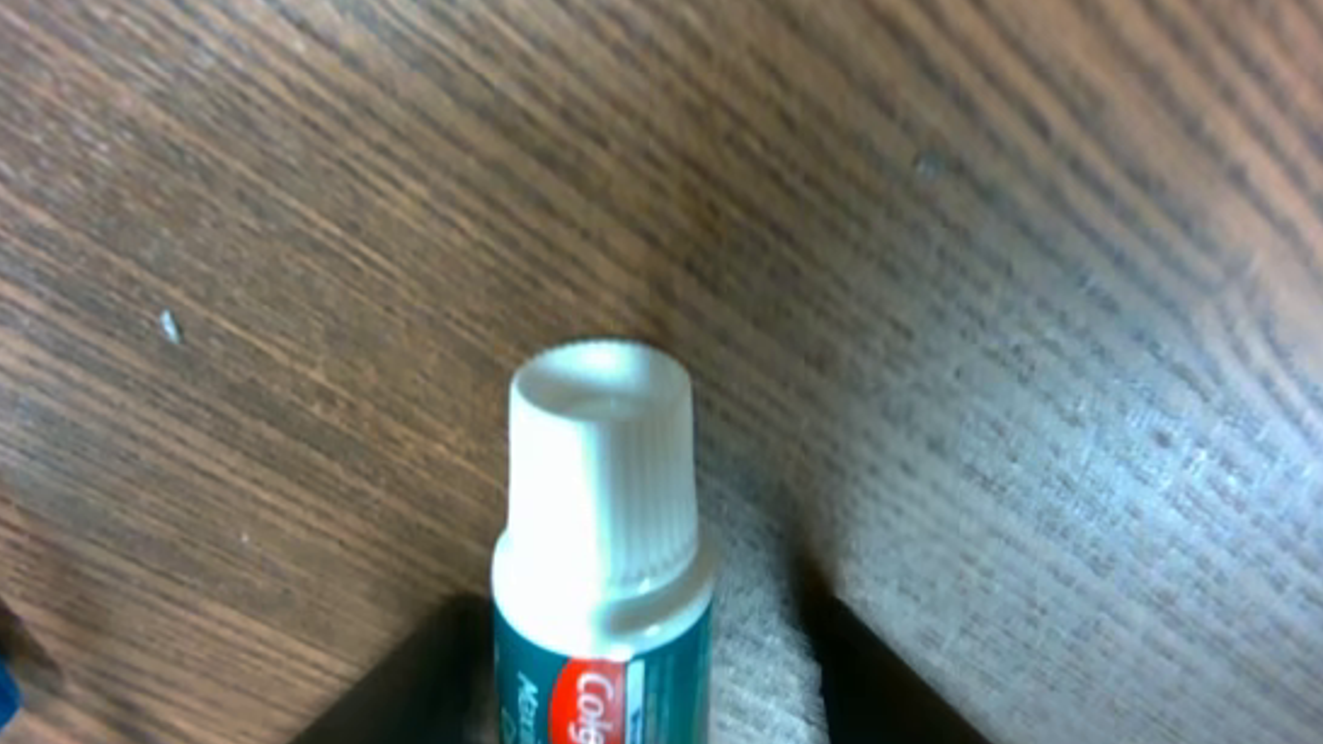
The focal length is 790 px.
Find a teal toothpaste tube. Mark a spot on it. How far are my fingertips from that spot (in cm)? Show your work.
Where the fingertips would meet: at (642, 635), depth ≈ 9.5 cm
Teal toothpaste tube: at (604, 556), depth ≈ 6.7 cm
Ahead = object depth - fingertip depth = 6.7 - 9.5 = -2.8 cm
Right of the fingertips ≈ -0.3 cm
Down from the fingertips ≈ -1.7 cm
Straight-line distance = √(ahead² + right² + down²) = √((-2.8)² + (-0.3)² + (-1.7)²) = 3.3 cm
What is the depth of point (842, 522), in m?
0.089
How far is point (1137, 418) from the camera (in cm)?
8.3
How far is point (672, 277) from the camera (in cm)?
7.5
